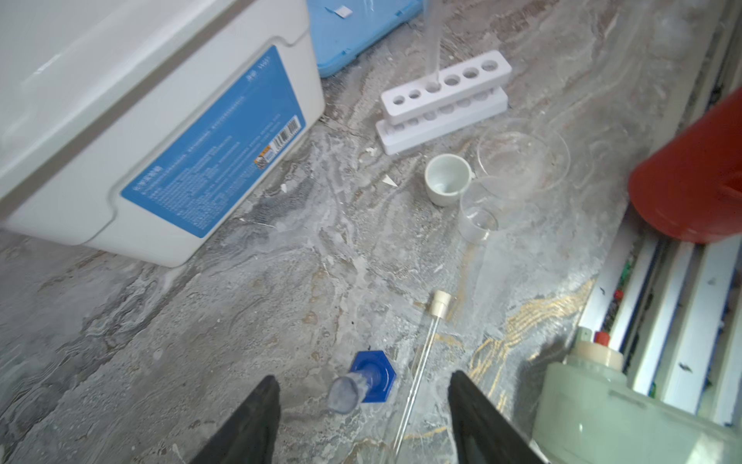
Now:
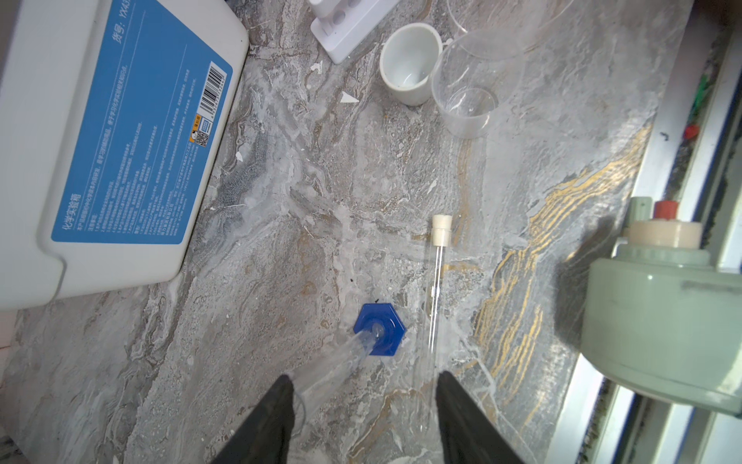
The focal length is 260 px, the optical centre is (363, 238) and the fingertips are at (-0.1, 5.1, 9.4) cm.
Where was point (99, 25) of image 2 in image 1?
[244, 67]
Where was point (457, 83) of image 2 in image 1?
[474, 203]
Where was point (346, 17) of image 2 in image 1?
[404, 129]
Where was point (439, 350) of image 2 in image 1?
[416, 409]
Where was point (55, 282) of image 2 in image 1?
[97, 228]
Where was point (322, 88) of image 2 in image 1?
[371, 166]
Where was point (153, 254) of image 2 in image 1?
[177, 238]
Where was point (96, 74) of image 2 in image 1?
[223, 94]
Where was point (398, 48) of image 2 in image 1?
[440, 165]
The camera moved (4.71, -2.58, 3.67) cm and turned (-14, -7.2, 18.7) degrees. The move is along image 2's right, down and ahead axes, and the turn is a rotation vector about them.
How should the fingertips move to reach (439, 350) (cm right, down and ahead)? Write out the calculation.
In image 1: (416, 409)
Lens distortion: small, but non-square pixels can throw off triangulation
Estimated depth ≈ 20.2 cm
Right of the camera ≈ 6.0 cm
Down from the camera ≈ 8.1 cm
Offset = (right, down, depth) - fingertips = (6.0, 8.1, 20.2) - (-0.1, 5.1, 9.4) = (6.1, 3.0, 10.8) cm
If I closed now, would that point be between the fingertips? no
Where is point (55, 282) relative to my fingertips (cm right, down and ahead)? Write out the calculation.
In image 1: (97, 228)
Lens distortion: small
Corrected for the turn = (97, 228) rotated by (14, 7.2, -18.7) degrees = (156, 242)
Parallax in x = 156 - 55 = 101 px
Pixels from centre = 156 - 363 = -207 px
Depth = (focal length * move right - pixels from centre * move ahead) / parallax = (260 * 4.71 - (-207) * 3.67) / 101 = (1224.6 - (-759.69)) / 101 = 1984.29 / 101 = 19.6 cm
Right of the camera ≈ -23.4 cm
Down from the camera ≈ 3.0 cm
Offset = (right, down, depth) - fingertips = (-23.4, 3.0, 19.6) - (-0.1, 5.1, 9.4) = (-23.3, -2.1, 10.2) cm
If I closed now, would that point be between the fingertips? no
